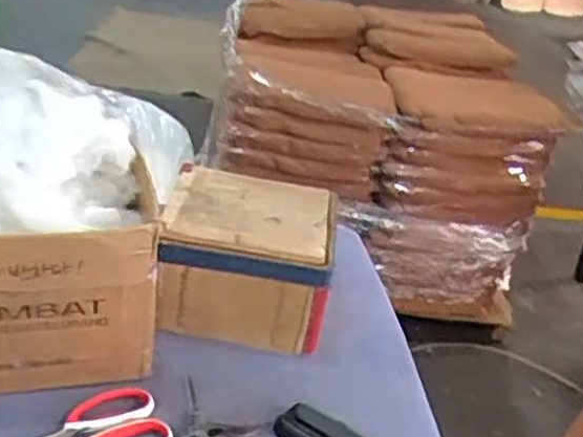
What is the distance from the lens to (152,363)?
837mm

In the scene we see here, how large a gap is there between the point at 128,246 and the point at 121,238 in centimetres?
1.3

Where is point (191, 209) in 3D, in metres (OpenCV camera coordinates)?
(-0.124, -0.012, 0.947)

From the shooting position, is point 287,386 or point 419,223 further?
point 419,223

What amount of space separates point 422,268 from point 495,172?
32.7cm

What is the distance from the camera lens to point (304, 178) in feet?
6.30

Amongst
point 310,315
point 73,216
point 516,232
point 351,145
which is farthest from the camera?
point 516,232

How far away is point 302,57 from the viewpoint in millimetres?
2002

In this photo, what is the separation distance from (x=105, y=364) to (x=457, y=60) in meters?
1.60

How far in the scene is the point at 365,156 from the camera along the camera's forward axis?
190.4cm

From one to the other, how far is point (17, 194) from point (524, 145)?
61.36 inches

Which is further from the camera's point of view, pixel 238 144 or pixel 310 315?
pixel 238 144

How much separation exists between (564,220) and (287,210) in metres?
1.95

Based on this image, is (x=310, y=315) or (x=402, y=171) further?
(x=402, y=171)

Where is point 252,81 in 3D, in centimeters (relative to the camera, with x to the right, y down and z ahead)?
(-10.0, -34.7, 193.5)

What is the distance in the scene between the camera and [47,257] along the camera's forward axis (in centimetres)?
71.3

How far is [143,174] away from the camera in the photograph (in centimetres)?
88.7

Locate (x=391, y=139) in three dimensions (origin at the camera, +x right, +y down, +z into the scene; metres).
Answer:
(0.242, -0.191, 1.883)

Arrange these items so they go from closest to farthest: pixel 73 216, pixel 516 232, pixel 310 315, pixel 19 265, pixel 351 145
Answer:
pixel 19 265, pixel 73 216, pixel 310 315, pixel 351 145, pixel 516 232

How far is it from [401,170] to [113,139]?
120.7 cm

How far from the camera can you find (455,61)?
213.8cm

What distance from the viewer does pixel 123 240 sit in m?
0.73

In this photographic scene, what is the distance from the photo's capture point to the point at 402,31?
86.68 inches
